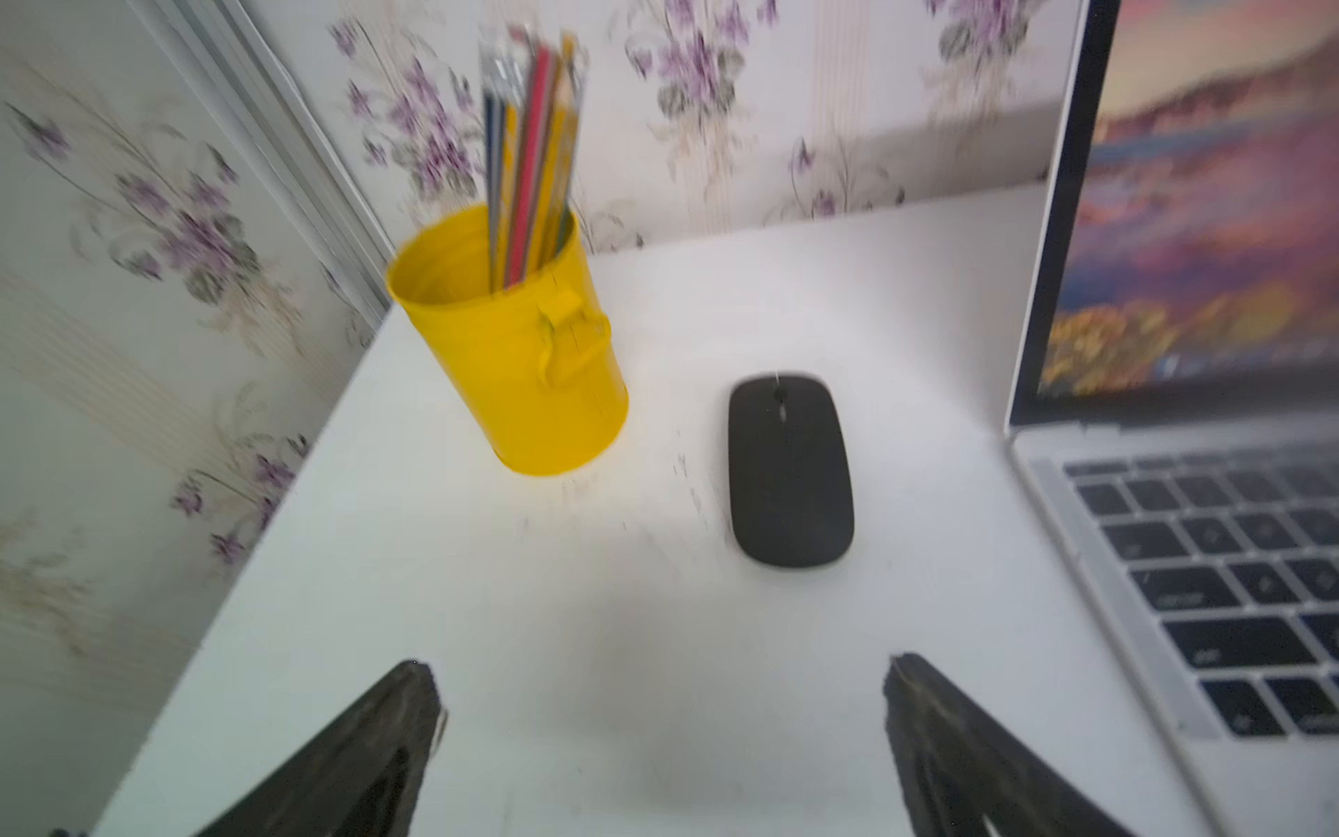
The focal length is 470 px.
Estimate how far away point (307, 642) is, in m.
0.237
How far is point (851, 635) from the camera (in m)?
0.194
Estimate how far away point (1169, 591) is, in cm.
17.7
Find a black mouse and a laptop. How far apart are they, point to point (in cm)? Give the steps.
Black mouse: at (792, 513), depth ~ 21.4 cm
Laptop: at (1174, 408), depth ~ 21.8 cm
Gap in the image plane ~ 18.4 cm
Depth gap = 21.8 - 21.4 = 0.4 cm
Total distance = sqrt(gap in the image plane**2 + depth gap**2) = sqrt(18.4**2 + 0.4**2) = 18.4 cm
